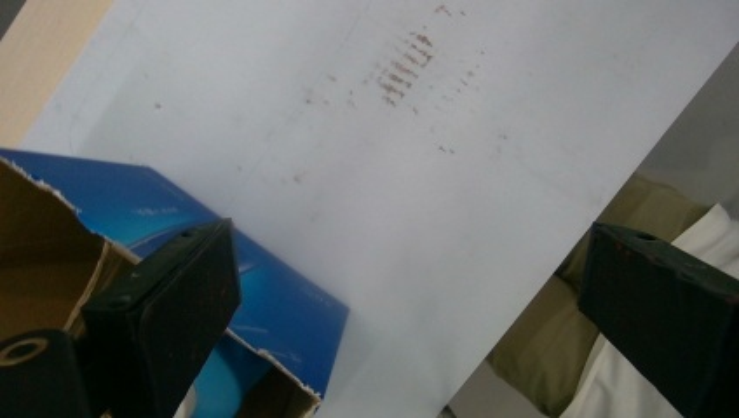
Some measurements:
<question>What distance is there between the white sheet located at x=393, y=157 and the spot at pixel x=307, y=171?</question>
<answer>8.4 centimeters.</answer>
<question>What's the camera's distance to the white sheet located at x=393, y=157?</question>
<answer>36.6 centimeters.</answer>
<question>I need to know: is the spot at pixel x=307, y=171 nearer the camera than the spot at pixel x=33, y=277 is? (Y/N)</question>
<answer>N.</answer>
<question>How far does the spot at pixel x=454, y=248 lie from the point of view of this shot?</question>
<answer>37.2 centimeters.</answer>
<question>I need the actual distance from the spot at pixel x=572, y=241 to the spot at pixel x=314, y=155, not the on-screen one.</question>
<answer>26.6 centimeters.</answer>
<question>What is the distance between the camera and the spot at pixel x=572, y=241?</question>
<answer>37.1 centimeters.</answer>
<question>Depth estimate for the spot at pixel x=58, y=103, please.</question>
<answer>36.7 centimeters.</answer>
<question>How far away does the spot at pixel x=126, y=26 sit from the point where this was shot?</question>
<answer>36.2 centimeters.</answer>
